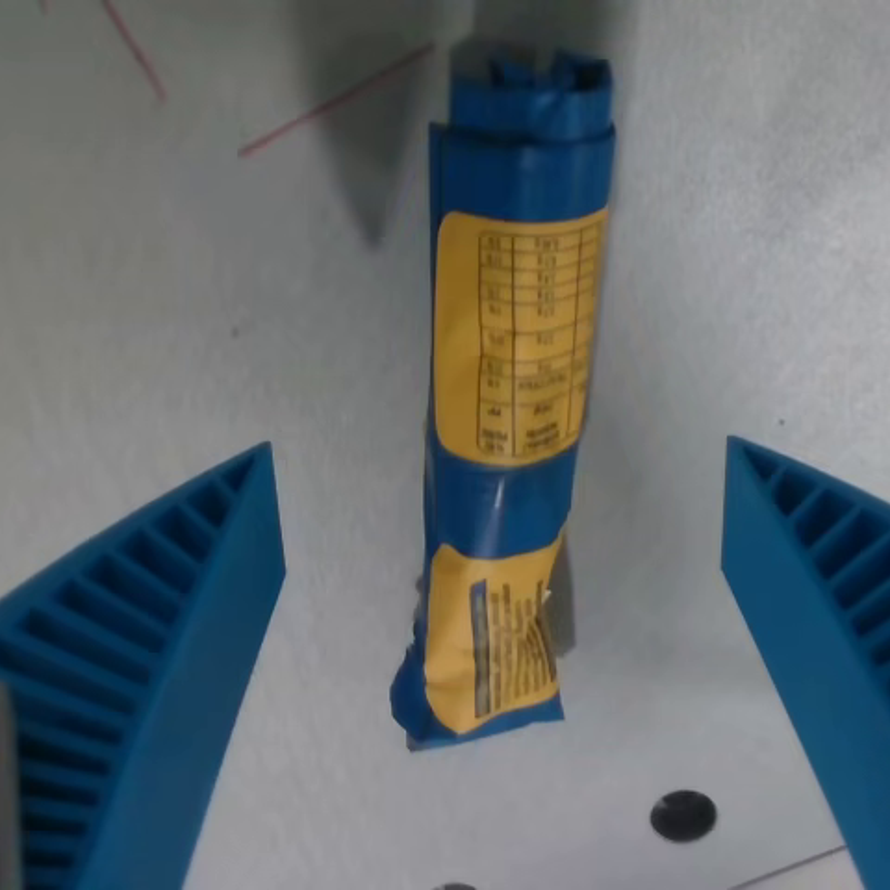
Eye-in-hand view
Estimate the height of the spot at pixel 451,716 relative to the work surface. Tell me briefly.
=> Its height is 1.2 inches.
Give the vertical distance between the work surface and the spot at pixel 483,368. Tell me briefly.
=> Its height is 1.3 inches.
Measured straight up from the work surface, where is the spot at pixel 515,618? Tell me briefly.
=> Its height is 1.3 inches.
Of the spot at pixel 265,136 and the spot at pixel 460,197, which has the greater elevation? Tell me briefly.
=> The spot at pixel 460,197 is higher.
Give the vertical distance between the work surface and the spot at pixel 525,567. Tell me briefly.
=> Its height is 1.3 inches.
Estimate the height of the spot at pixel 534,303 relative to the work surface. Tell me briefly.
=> It's 1.5 inches up.
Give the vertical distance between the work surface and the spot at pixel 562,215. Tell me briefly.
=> Its height is 1.5 inches.
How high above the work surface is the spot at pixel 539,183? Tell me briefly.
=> It's 1.5 inches up.
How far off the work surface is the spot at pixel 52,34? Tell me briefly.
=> It's 0.0 inches up.
